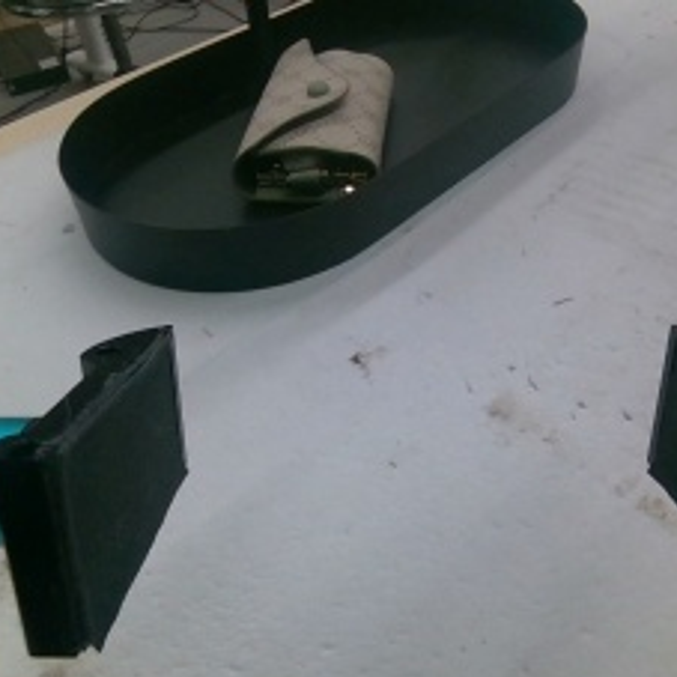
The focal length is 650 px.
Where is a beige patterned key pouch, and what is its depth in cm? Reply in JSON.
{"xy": [311, 153], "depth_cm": 27.3}
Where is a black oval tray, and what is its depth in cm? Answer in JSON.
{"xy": [481, 55], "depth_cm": 37.8}
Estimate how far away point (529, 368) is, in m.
0.21
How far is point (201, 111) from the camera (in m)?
0.34
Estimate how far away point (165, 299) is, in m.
0.25
